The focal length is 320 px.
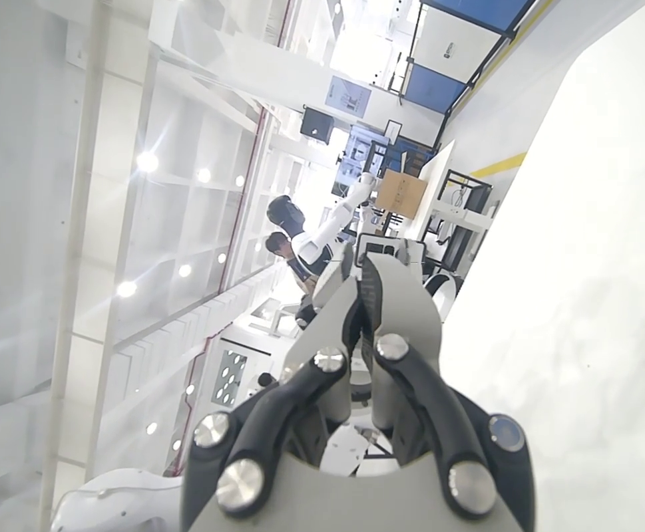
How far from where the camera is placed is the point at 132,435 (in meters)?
4.978

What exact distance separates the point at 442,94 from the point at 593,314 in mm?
5293

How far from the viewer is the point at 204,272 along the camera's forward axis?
5.595 metres

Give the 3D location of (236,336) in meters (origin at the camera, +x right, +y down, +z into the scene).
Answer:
(-1.540, 1.359, 5.971)

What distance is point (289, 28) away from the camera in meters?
4.903

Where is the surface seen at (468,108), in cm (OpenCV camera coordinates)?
(200.2, -210.1, 383.5)

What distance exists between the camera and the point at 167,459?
18.258ft

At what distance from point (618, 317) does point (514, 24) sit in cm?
396.9

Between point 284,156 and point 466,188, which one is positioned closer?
point 466,188

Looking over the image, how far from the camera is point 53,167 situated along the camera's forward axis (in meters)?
3.356

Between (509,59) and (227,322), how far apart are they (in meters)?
5.708

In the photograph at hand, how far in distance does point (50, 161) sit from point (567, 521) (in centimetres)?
431.0

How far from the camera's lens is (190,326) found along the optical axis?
5.202 meters

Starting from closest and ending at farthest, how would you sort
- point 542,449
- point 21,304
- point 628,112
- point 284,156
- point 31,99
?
1. point 542,449
2. point 628,112
3. point 31,99
4. point 21,304
5. point 284,156

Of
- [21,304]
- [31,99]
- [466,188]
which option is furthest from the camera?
[21,304]

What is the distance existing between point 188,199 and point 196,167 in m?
0.482

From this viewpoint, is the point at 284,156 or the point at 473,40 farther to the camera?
the point at 284,156

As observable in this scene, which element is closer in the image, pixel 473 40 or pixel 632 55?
pixel 632 55

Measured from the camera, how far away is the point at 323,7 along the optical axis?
17.288 feet

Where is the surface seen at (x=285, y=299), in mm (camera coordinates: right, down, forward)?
(-648, 715, 6434)

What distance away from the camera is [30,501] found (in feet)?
13.832

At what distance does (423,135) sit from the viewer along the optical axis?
4905 mm

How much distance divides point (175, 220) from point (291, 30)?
3.417 meters
